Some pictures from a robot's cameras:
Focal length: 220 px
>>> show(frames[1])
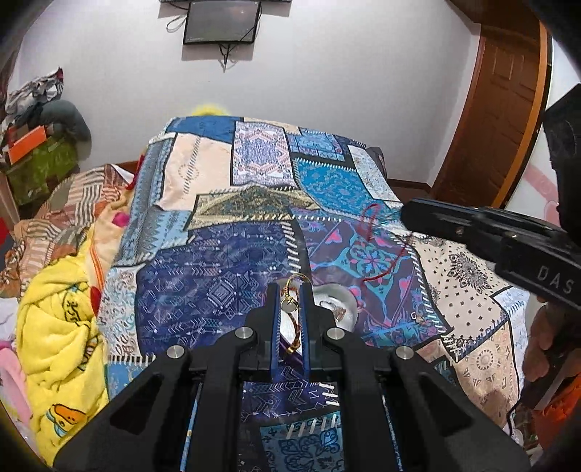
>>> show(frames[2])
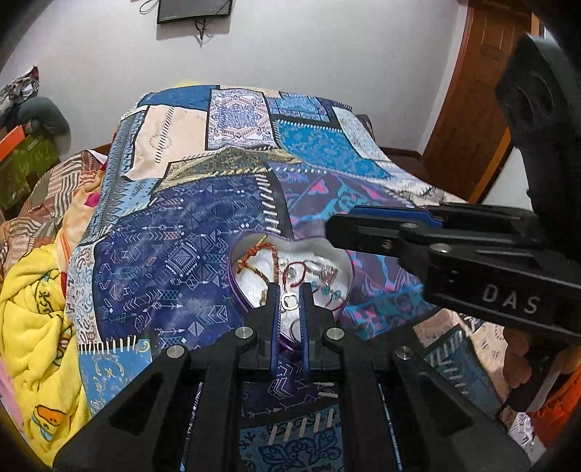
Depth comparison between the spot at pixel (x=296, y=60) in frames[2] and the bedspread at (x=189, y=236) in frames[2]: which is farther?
spot at pixel (x=296, y=60) in frames[2]
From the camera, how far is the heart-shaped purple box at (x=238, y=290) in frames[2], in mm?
148
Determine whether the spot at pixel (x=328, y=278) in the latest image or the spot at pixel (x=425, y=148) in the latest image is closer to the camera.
spot at pixel (x=328, y=278) in the latest image
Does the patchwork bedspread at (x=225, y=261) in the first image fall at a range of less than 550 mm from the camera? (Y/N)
Y
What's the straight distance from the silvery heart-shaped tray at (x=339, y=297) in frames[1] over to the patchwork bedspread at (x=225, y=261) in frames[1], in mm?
139
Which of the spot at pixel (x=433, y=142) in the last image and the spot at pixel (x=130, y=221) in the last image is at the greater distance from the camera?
spot at pixel (x=433, y=142) in the last image
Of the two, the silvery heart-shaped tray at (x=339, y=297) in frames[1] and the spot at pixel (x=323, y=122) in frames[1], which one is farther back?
spot at pixel (x=323, y=122) in frames[1]
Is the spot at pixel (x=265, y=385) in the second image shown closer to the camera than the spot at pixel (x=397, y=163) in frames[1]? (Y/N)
Y
